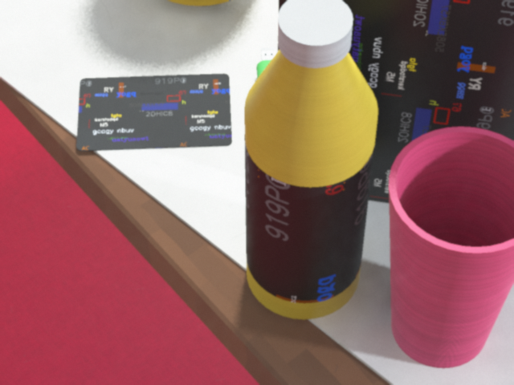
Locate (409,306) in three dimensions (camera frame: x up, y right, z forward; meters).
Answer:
(-0.052, 0.070, 0.587)

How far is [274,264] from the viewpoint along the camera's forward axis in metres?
0.61

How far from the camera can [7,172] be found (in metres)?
1.80

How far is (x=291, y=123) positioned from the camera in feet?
1.75

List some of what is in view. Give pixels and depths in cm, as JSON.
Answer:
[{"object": "bottle", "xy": [308, 164], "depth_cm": 54.2}]

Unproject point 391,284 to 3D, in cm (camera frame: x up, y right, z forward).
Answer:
(-4.3, 6.3, 60.1)

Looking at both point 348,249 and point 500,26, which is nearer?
point 500,26

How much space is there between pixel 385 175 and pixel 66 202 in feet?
3.78

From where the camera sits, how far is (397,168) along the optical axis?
55.4 cm

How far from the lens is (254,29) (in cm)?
76.3

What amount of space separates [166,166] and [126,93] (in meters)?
0.06

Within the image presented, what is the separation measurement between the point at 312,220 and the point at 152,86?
0.643 feet

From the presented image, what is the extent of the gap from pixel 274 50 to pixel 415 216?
0.589 feet

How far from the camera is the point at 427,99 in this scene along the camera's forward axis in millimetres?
613

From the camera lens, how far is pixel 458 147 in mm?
574

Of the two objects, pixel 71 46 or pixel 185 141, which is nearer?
pixel 185 141

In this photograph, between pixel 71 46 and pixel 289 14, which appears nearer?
pixel 289 14

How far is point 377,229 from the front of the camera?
2.208 ft
